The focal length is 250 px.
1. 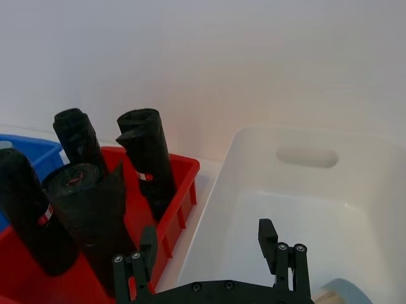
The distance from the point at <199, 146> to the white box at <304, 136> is 7.9 inches.
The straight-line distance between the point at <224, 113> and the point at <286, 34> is 5.9 inches.
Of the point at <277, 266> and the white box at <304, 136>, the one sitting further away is the white box at <304, 136>.
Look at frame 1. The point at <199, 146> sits 18.7 inches from the camera.
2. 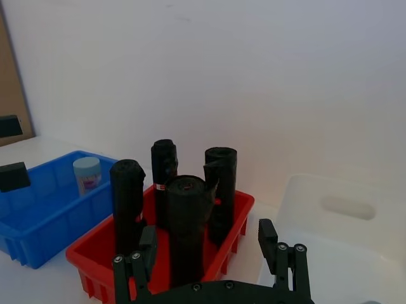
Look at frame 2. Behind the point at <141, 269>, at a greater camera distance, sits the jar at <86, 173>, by 13.7 inches.
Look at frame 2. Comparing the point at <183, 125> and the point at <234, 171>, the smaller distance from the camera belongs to the point at <234, 171>.
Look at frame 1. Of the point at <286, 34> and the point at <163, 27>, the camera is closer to the point at <286, 34>.
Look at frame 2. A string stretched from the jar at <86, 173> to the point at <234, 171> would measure 11.6 inches.
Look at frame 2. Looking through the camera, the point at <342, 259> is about 15.5 inches away.
